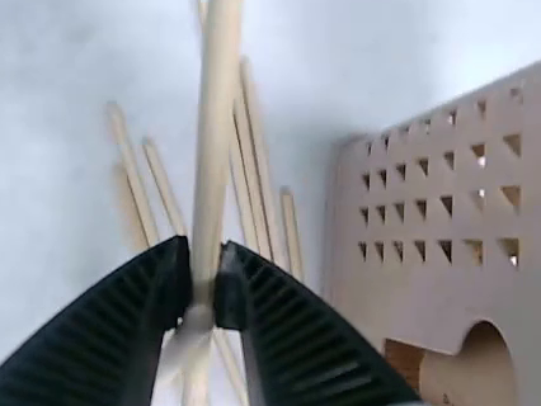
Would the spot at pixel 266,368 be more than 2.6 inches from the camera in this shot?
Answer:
Yes.
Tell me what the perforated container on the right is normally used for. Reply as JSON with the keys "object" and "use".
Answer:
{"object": "perforated container", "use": "storing and carrying small items"}
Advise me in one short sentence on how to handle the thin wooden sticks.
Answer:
Grip them gently but firmly, and avoid bending them so they don't snap.
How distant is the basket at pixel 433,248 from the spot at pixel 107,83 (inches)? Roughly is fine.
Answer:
6
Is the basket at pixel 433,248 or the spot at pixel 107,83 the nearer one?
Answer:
basket at pixel 433,248
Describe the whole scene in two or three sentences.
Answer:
A black ribbed gripper holds a thin, pale wooden stick upright in the view. More similar sticks lie loosely on a whitish surface beneath it. On the right is a light-coloured container with rows of small holes and a larger rounded cutout in its side.
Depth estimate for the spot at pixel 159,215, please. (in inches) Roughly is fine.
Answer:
11
